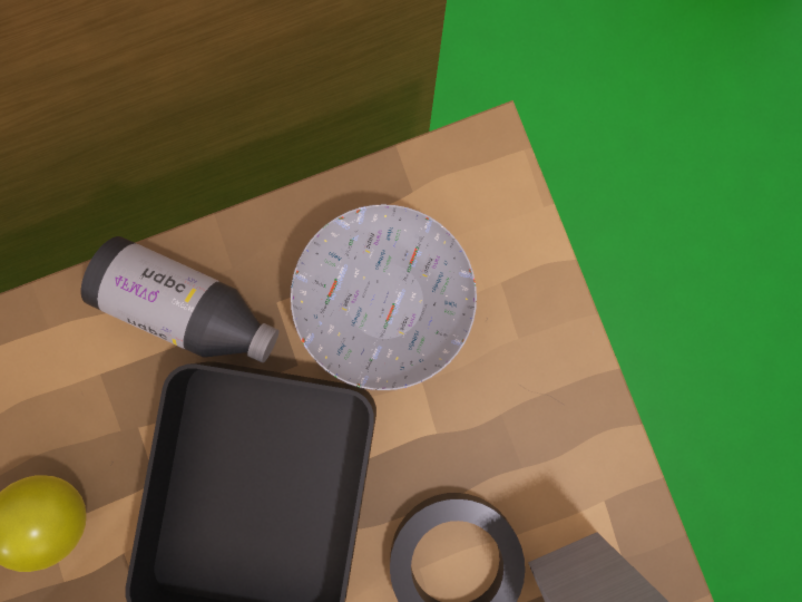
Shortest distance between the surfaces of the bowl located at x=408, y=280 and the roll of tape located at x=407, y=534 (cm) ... 10.4
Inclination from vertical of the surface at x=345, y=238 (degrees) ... 37
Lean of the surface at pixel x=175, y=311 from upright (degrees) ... 83
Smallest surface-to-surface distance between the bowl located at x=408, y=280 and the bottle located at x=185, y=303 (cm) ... 2.4
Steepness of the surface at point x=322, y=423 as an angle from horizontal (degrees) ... 0
